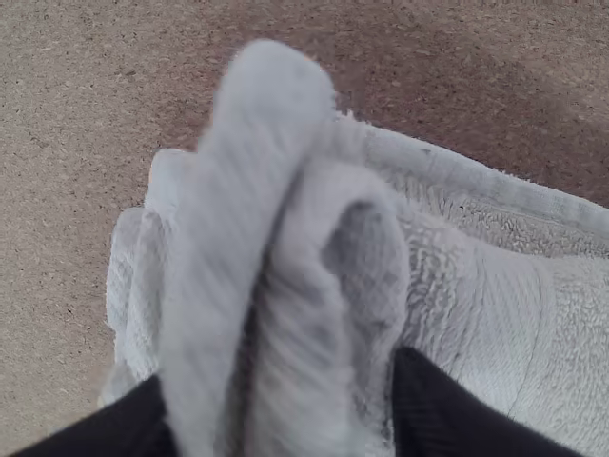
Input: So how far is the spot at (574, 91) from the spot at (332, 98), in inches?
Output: 2.8 in
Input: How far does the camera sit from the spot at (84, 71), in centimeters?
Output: 13.0 cm
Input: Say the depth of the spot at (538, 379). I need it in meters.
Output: 0.107 m
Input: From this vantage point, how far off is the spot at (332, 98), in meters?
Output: 0.132 m
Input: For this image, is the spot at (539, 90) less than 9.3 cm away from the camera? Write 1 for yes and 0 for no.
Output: 0
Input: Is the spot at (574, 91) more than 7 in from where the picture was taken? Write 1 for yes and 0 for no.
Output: 0
